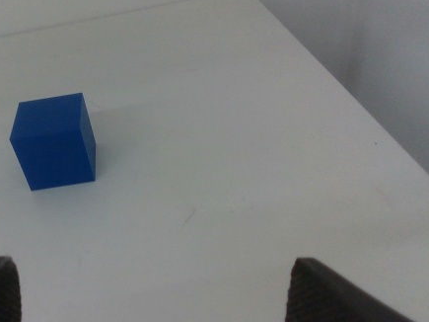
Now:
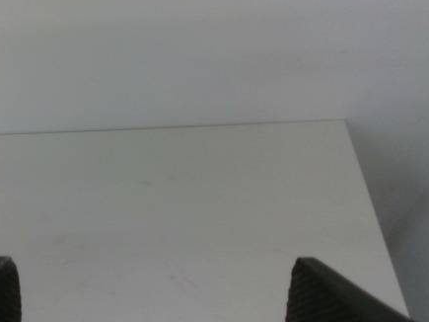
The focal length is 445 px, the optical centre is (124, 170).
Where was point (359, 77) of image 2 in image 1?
out of view
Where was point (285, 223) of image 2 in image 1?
[195, 56]
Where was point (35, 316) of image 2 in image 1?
out of view
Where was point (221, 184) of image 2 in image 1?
[128, 47]
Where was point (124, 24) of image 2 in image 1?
out of view
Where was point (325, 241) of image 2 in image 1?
[238, 58]
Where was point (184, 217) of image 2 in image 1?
[91, 72]
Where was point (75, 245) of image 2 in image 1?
out of view
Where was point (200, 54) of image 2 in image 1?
out of view
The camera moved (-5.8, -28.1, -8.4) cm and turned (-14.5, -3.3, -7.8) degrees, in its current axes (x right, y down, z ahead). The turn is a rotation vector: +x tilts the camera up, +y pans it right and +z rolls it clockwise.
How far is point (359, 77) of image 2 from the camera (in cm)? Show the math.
Same point in image 1: out of view, so can't triangulate
Estimated depth ≈ 55.6 cm
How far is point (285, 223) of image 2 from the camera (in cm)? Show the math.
Same point in image 1: (195, 56)
Lens distortion: small
Without the rotation = (195, 56) rotated by (14.5, 3.3, 7.8) degrees = (255, -63)
Shift in y = -63 − 223 = -286 px
Pixels from centre = -63 − 170 = -233 px
Depth = (focal length × move down − pixels from centre × move ahead) ÷ shift = (445 × (-28.1) − (-233) × (-8.4)) ÷ (-286) = (-12504.5 − 1957.2) ÷ (-286) = -14461.7 ÷ (-286) = 50.6 cm
